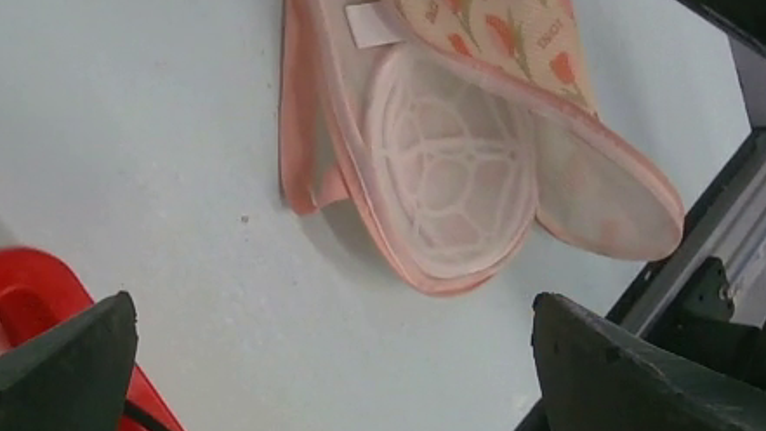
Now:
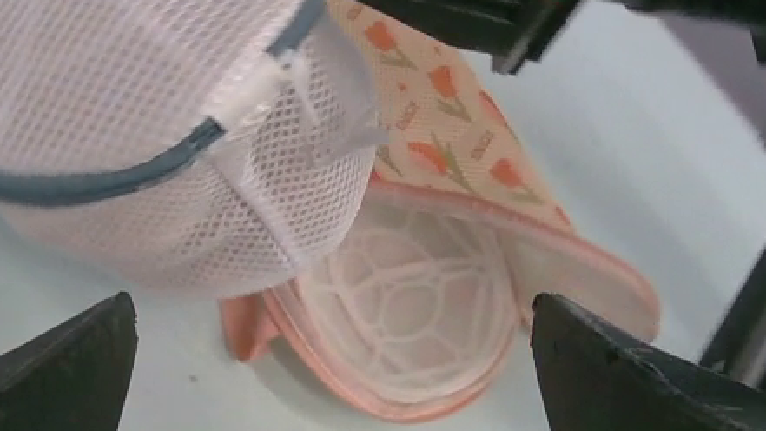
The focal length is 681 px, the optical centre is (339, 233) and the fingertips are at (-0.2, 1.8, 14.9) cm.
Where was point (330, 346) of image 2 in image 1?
[391, 216]
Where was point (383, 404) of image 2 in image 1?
[420, 275]
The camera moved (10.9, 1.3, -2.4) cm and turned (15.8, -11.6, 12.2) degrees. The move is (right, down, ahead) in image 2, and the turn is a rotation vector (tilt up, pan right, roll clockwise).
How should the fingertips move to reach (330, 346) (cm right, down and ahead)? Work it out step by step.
In image 1: (391, 216)
Lens distortion: small
With the camera's turn undone = (391, 216) rotated by (-15.8, 11.6, -12.2) degrees = (553, 383)
Disparity in x = 553 - 330 = 223 px
Pixels from centre = 553 - 339 = 214 px
Depth = (focal length * move right - pixels from centre * move ahead) / disparity = (681 * 10.9 - 214 * (-2.4)) / 223 = (7422.9 - (-513.6)) / 223 = 7936.5 / 223 = 35.6 cm
Right of the camera = (x - centre x) * depth / focal length = (330 - 339) * 35.6 / 681 = -0.5 cm
Down from the camera = (y - centre y) * depth / focal length = (346 - 233) * 35.6 / 681 = 5.9 cm
From the fingertips = (right, down, depth) - fingertips = (-0.5, 5.9, 35.6) - (-0.2, 1.8, 14.9) = (-0.3, 4.1, 20.7) cm
Between the fingers? no
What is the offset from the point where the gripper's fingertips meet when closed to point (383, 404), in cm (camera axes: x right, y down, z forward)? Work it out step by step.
In image 1: (420, 275)
Lens distortion: small
With the camera's turn undone = (420, 275) rotated by (-15.8, 11.6, -12.2) degrees = (603, 442)
Disparity in x = 603 - 383 = 220 px
Pixels from centre = 603 - 339 = 264 px
Depth = (focal length * move right - pixels from centre * move ahead) / disparity = (681 * 10.9 - 264 * (-2.4)) / 220 = (7422.9 - (-633.6)) / 220 = 8056.5 / 220 = 36.6 cm
Right of the camera = (x - centre x) * depth / focal length = (383 - 339) * 36.6 / 681 = 2.4 cm
Down from the camera = (y - centre y) * depth / focal length = (404 - 233) * 36.6 / 681 = 9.2 cm
From the fingertips = (right, down, depth) - fingertips = (2.4, 9.2, 36.6) - (-0.2, 1.8, 14.9) = (2.6, 7.4, 21.7) cm
Between the fingers? no
